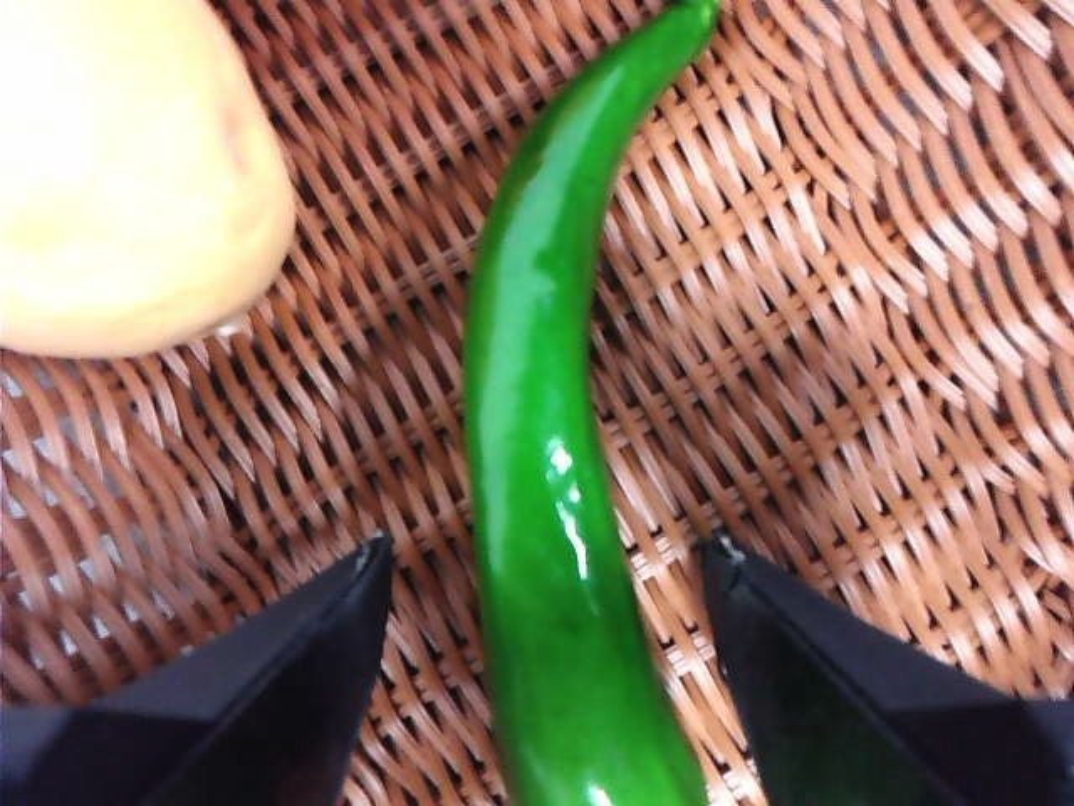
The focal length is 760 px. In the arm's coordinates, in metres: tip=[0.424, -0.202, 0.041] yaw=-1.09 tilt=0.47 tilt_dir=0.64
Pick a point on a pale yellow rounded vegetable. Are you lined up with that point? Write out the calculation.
Pale yellow rounded vegetable: at (128, 177)
Where the gripper would land: (549, 558)
Error right in the image ≈ -0.055 m
Error up in the image ≈ 0.056 m
Image right, in the arm's axes = (cos(yaw), sin(yaw)) = (cos(-1.09), sin(-1.09)) = (0.462, -0.887)
Image up, in the arm's axes = (-sin(yaw), cos(yaw)) = (0.887, 0.462)
Move = error right * image right + error up * image up = -0.055 * (0.462, -0.887) + 0.056 * (0.887, 0.462) = (0.024, 0.075) m
Goal = tip + move = (0.424, -0.202) + (0.024, 0.075) = (0.448, -0.127) m
Length of the move = sqrt(0.024^2 + 0.075^2) = 0.079 m
Lined up (within 0.02 m)? 0.079 >= 0.02, so no
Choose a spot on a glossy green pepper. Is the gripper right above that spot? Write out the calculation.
Glossy green pepper: at (544, 452)
Where the gripper would land: (549, 558)
Error right in the image ≈ 0.000 m
Error up in the image ≈ 0.018 m
Image right, in the arm's axes = (cos(yaw), sin(yaw)) = (cos(-1.09), sin(-1.09)) = (0.462, -0.887)
Image up, in the arm's axes = (-sin(yaw), cos(yaw)) = (0.887, 0.462)
Move = error right * image right + error up * image up = 0.000 * (0.462, -0.887) + 0.018 * (0.887, 0.462) = (0.016, 0.008) m
Goal = tip + move = (0.424, -0.202) + (0.016, 0.008) = (0.440, -0.194) m
Length of the move = sqrt(0.016^2 + 0.008^2) = 0.018 m
Lined up (within 0.02 m)? 0.018 < 0.02, so yes
